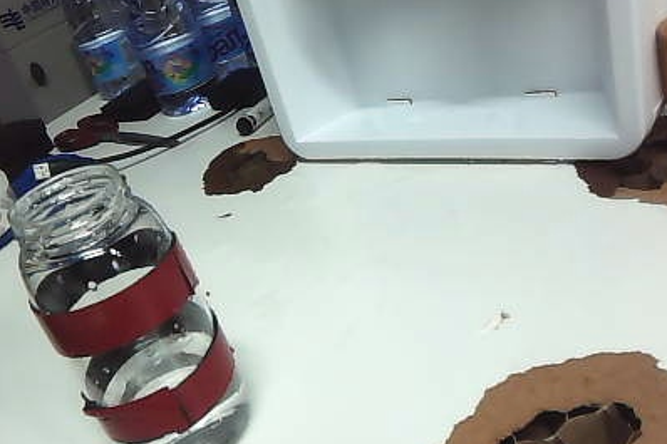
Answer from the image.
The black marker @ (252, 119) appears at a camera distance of 66 centimeters.
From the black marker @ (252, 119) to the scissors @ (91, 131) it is 22 centimeters.
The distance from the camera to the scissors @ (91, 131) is 80 centimeters.
